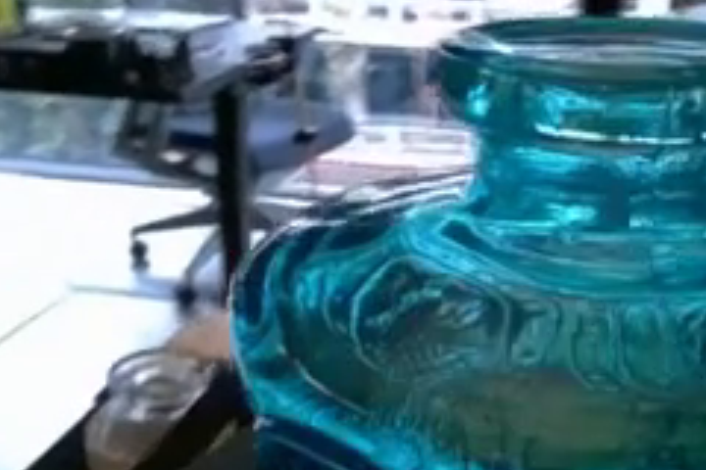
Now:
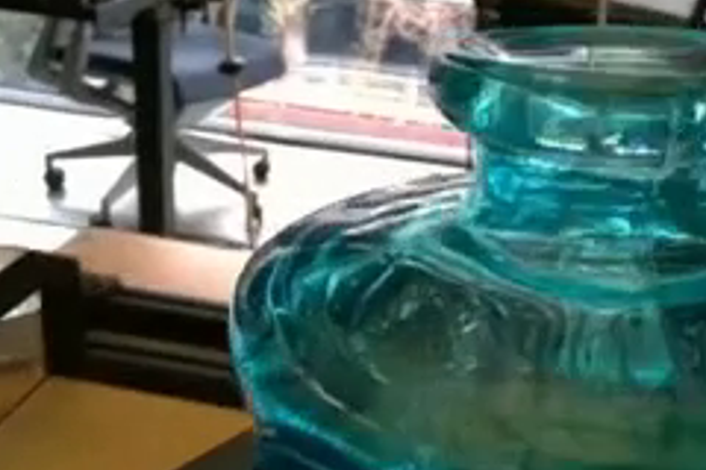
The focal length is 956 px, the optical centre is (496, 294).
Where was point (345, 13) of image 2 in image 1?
[403, 72]
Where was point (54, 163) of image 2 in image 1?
[138, 236]
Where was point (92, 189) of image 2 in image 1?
[175, 259]
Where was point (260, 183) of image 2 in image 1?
hidden
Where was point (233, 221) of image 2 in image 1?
hidden
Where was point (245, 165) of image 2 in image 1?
hidden
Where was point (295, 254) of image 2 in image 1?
on the gripper
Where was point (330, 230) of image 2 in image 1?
on the gripper
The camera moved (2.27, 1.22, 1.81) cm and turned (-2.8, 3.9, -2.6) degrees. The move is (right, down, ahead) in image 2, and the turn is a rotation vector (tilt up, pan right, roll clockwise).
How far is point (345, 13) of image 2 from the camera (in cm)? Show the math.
In image 1: (403, 72)
Lens distortion: small
Without the rotation = (403, 72) rotated by (2.8, -3.9, 2.6) degrees = (347, 14)
Shift in x = 347 - 345 = 2 px, too small to triangulate
Depth ~ 307.5 cm
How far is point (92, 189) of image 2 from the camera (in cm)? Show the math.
In image 1: (175, 259)
Lens distortion: small
Without the rotation = (175, 259) rotated by (2.8, -3.9, 2.6) degrees = (103, 194)
Shift in x = 103 - 92 = 11 px
Pixels from centre = 103 - 496 = -393 px
Depth = (focal length * move right - pixels from centre * move ahead) / shift = (956 * 2.27 - (-393) * 1.81) / 11 = (2170.12 - (-711.33)) / 11 = 2881.45 / 11 = 261.9 cm
